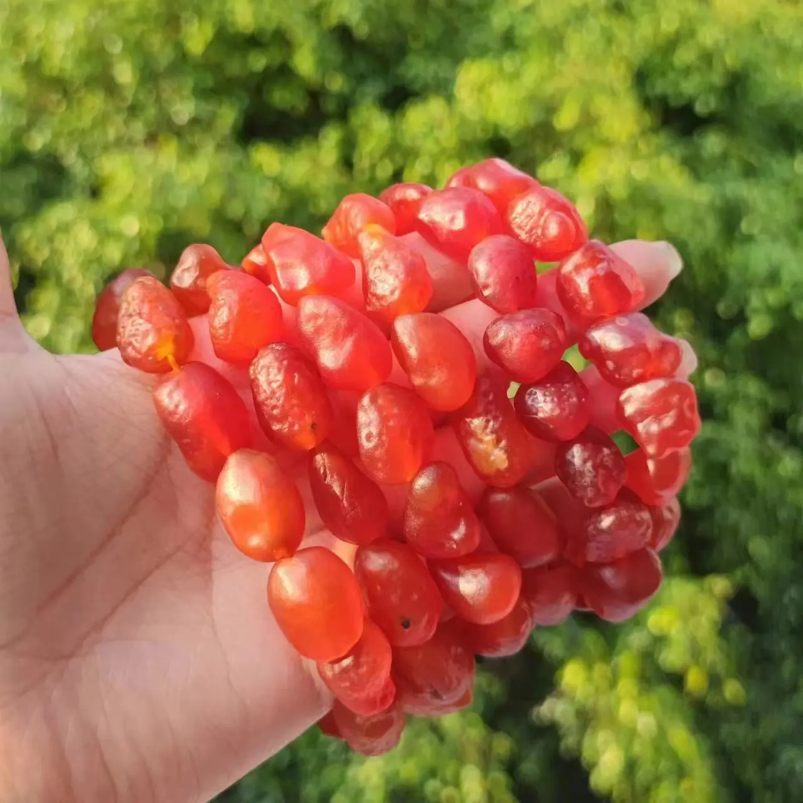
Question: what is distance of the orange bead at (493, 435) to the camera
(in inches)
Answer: approx. 9.5 in

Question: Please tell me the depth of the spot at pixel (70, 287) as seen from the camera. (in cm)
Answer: approx. 31.5 cm

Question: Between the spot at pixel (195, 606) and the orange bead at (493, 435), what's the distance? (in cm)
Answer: approx. 6.3 cm

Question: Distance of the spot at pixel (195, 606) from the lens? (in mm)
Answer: approx. 252 mm

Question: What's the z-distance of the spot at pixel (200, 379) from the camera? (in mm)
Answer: approx. 241 mm

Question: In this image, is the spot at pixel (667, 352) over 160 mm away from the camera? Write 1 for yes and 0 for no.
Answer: 1

